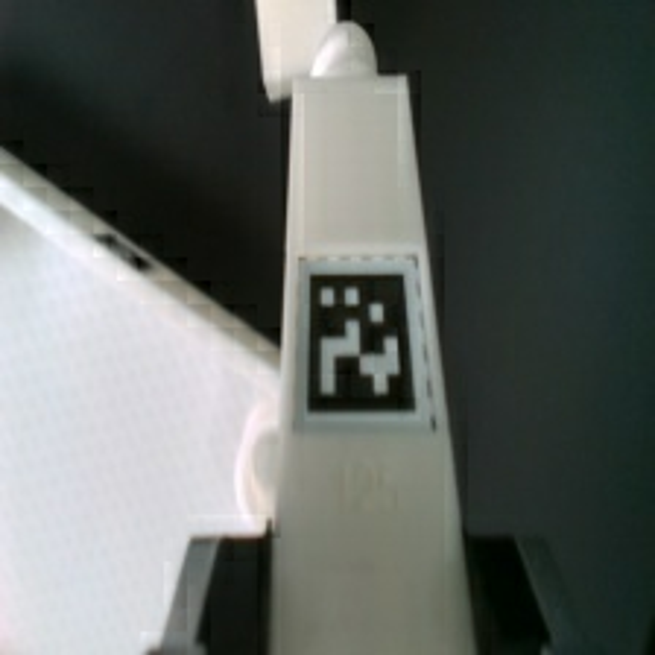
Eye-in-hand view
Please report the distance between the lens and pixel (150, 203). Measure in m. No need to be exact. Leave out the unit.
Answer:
0.21
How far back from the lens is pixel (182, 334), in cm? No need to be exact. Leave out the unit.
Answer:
22
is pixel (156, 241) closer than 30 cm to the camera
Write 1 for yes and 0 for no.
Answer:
1
